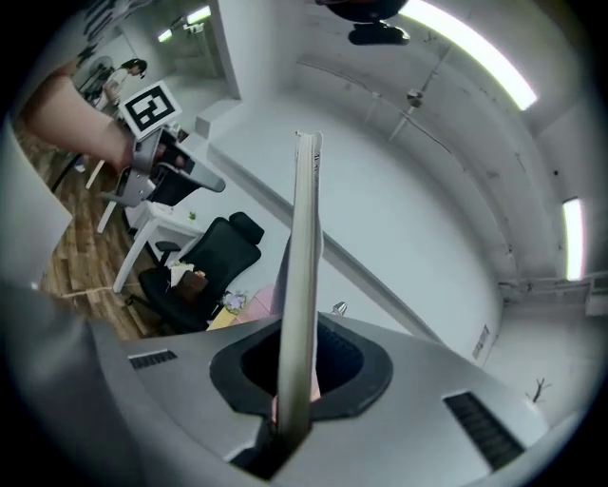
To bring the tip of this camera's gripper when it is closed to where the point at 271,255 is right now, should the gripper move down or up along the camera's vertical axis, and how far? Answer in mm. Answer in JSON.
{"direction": "down", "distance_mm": 72}

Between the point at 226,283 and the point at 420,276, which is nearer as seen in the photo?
the point at 226,283

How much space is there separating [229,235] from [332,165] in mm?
1227

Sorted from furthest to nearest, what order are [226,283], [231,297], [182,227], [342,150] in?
[342,150], [226,283], [182,227], [231,297]

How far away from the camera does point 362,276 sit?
1348 mm

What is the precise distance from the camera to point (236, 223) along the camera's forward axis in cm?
122.9

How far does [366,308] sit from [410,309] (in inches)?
18.69

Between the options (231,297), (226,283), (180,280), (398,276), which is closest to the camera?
(231,297)

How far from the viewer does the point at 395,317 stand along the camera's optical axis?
130.2cm

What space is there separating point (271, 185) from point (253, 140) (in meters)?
0.685

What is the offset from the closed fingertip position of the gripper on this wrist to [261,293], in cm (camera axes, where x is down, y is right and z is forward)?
(8.6, -11.2, 26.0)

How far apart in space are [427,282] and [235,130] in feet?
9.284

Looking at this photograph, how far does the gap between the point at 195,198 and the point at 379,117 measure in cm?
247.3

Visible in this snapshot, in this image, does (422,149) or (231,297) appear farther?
(422,149)

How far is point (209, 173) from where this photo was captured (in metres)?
0.186

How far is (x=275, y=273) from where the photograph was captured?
4.218ft

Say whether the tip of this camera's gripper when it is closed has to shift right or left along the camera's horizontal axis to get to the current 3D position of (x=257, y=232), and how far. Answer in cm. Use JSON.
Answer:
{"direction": "left", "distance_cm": 43.1}

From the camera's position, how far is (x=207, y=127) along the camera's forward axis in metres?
1.231

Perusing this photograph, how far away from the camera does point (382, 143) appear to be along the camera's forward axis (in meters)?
1.509

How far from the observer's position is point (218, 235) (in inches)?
45.68

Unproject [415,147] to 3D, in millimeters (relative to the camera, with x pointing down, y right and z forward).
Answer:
(-1220, 1424, 1381)

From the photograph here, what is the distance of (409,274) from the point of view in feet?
4.062

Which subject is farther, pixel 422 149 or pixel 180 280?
pixel 422 149

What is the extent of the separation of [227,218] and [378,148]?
1933 millimetres

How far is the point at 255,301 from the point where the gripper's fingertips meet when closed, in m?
0.295

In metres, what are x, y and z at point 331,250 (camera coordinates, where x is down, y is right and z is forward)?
(0.083, 0.247, 1.370)

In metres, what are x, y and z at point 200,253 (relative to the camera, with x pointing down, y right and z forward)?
(0.098, -0.895, 1.064)
